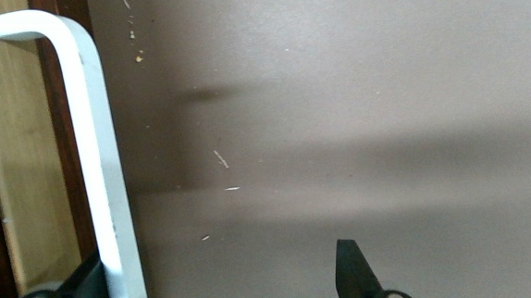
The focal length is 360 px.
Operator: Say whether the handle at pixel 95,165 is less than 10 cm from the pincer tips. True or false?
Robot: True.
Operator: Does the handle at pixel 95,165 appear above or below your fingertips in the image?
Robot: Above.
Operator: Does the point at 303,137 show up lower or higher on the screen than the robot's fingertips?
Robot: Higher.
